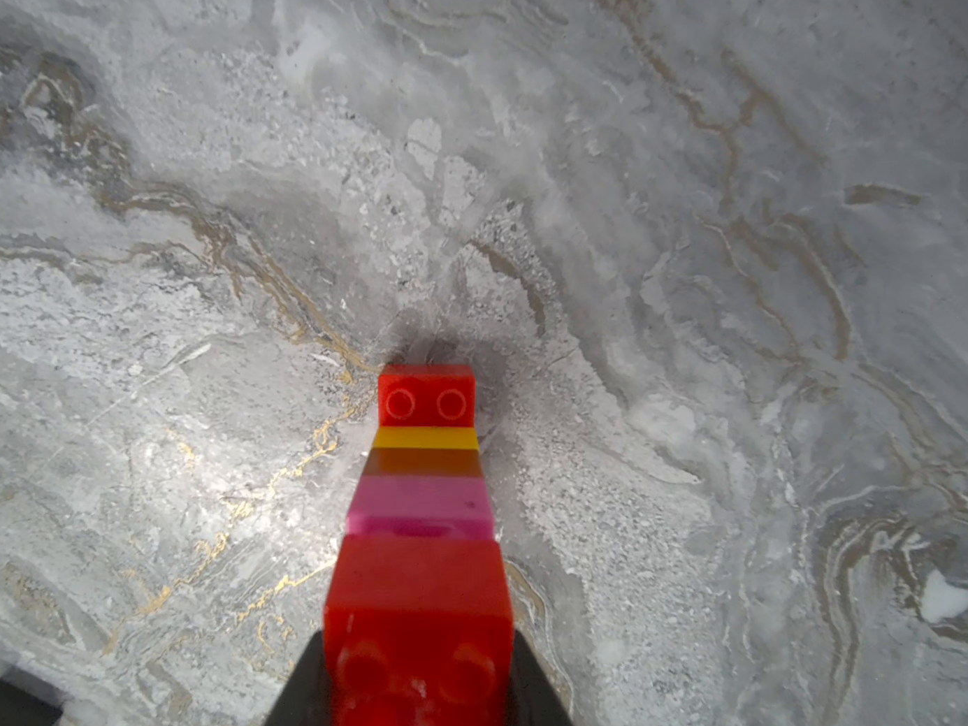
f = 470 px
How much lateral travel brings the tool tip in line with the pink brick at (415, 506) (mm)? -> 2 mm left.
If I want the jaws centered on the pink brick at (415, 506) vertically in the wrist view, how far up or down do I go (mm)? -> 20 mm up.
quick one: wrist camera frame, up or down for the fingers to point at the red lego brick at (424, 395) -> Up.
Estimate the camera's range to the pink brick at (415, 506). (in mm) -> 104 mm.
